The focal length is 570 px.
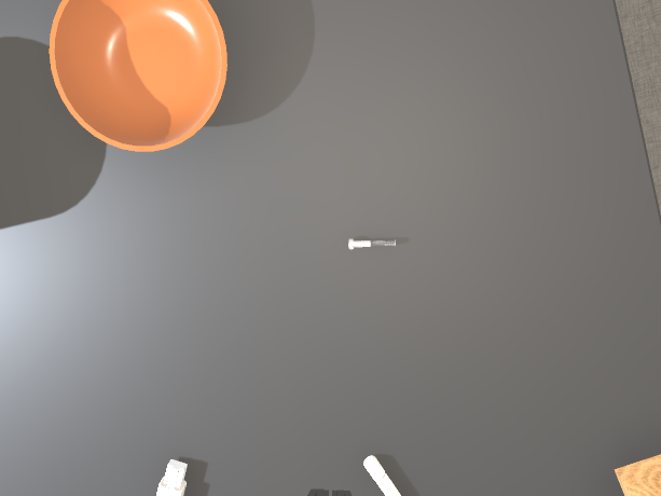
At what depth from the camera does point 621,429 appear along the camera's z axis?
35.5 centimetres

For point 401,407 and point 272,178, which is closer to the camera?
point 272,178

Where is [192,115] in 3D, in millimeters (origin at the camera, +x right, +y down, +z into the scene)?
(-78, -75, 327)

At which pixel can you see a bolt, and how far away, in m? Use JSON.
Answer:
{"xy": [370, 243], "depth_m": 0.341}

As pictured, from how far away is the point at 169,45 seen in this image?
32.9 centimetres

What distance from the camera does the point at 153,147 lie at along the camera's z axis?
31.7 cm

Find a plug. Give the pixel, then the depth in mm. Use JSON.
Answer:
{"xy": [171, 486], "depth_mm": 381}

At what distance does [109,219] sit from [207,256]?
0.214 ft

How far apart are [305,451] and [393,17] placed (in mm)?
274

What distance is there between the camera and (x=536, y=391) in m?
0.356

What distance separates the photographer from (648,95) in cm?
94.6

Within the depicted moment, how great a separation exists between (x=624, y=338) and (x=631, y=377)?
2.6cm

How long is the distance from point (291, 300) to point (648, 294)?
0.697 feet

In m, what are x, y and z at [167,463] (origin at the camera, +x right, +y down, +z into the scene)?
(-0.111, 0.146, 0.391)

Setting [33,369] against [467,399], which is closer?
[467,399]

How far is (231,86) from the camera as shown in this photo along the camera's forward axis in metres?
0.334

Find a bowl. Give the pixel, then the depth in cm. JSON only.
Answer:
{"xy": [138, 65], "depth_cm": 33.3}

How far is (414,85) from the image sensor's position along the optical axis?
1.064 feet

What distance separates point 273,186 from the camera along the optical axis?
0.344 meters

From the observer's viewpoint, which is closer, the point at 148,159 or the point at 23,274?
the point at 148,159
